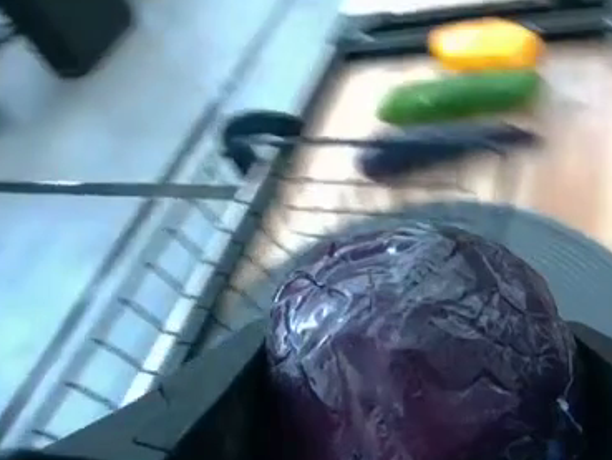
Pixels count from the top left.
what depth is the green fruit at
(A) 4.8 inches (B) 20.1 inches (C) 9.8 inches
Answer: B
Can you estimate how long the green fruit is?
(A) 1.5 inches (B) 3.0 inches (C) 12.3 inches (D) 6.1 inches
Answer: D
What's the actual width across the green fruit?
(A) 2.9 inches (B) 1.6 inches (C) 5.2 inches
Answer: B
